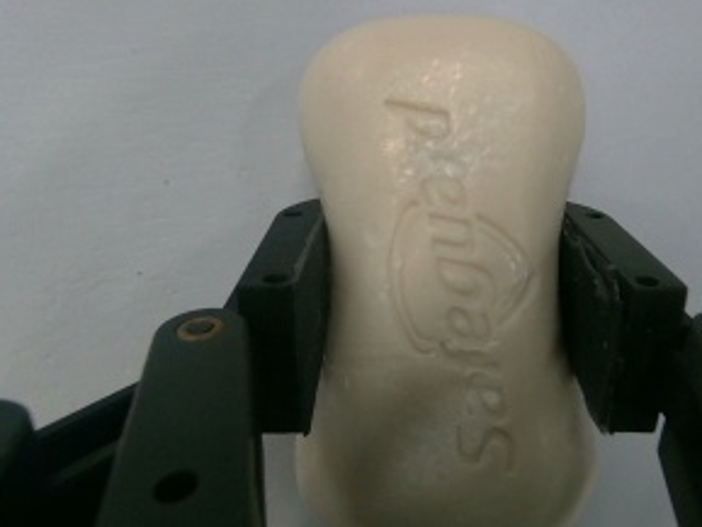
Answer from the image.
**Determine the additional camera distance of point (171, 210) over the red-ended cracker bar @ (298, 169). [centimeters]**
I can't find the red-ended cracker bar in this picture.

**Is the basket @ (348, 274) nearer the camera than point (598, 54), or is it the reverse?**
I can't find the basket in this picture.

**Compute the depth of the cream soap bar @ (448, 256) in camera coordinates. [centimeters]**
Around 7.3 centimeters

**Give me the range from the camera to point (647, 197). [centimeters]**
Around 11.1 centimeters

